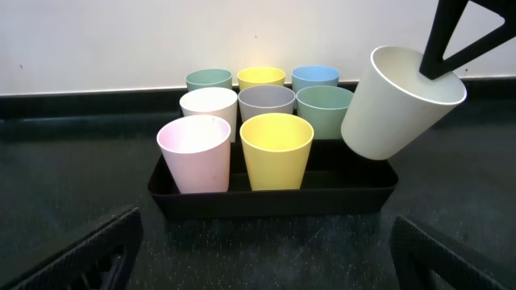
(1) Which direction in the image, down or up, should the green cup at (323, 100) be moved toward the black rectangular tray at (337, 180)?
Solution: down
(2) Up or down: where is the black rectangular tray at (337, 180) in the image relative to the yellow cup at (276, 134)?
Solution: down
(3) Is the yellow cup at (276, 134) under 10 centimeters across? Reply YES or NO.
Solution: YES
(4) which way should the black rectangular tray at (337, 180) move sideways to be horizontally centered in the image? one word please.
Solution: left
